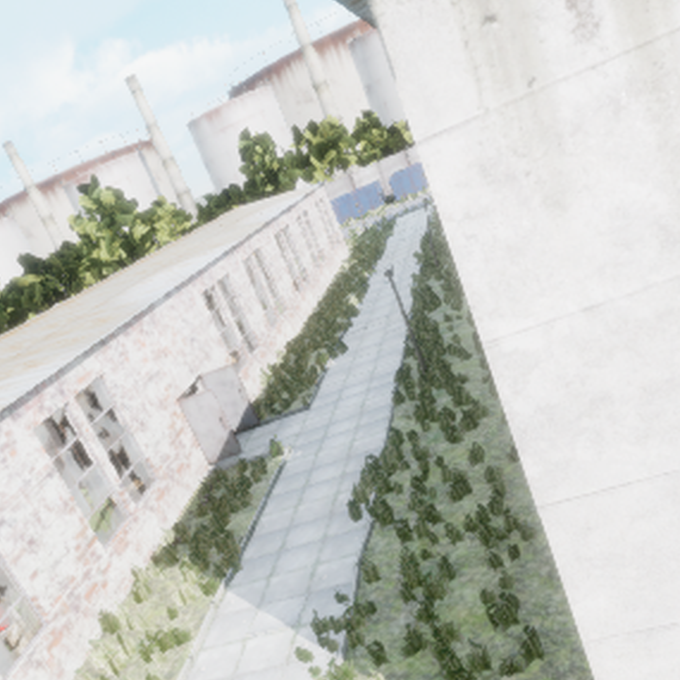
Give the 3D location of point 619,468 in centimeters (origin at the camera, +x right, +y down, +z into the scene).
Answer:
(203, 97, 558)

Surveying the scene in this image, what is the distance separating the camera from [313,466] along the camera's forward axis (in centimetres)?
1958

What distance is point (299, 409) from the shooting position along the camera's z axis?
24518mm

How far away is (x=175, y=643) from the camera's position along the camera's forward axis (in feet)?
43.9

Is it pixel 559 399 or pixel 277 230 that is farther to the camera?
pixel 277 230

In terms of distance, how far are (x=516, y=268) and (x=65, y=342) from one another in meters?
17.3

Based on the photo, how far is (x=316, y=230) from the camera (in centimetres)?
4780

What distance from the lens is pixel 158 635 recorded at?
13547 millimetres

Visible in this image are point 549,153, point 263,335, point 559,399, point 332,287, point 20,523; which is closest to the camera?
point 549,153

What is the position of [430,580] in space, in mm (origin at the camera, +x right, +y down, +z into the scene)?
(1529, 4102, 12451)

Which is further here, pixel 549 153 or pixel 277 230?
pixel 277 230

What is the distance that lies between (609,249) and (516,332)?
77 cm

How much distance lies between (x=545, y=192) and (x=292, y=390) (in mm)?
22304

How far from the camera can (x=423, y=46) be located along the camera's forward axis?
198 inches

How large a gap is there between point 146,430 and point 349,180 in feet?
208

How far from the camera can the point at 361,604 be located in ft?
39.4

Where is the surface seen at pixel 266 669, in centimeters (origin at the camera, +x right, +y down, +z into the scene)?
(-122, 541, 1173)

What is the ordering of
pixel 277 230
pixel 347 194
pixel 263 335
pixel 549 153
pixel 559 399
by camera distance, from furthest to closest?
1. pixel 347 194
2. pixel 277 230
3. pixel 263 335
4. pixel 559 399
5. pixel 549 153

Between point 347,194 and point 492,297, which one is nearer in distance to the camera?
point 492,297

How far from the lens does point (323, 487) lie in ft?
59.1

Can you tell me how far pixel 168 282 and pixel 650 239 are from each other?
884 inches

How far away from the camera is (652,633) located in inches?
233

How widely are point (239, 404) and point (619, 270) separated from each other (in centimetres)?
2027
